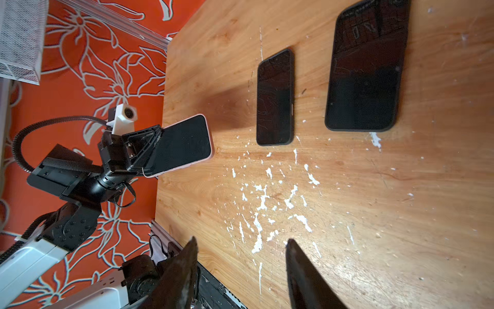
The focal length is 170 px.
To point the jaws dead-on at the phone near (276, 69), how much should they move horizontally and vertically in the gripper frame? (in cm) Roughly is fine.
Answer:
Aligning the claw with the phone near (276, 69) in the tool frame takes 7 cm right and 7 cm up.
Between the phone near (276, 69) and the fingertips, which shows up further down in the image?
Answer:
In the image, the fingertips appear further down.
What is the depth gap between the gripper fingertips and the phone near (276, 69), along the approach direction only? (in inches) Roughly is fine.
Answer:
Ignoring sideways offset, the phone near (276, 69) is ahead of the fingertips along the gripper's axis by 10 in.
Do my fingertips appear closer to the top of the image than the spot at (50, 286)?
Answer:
Yes.
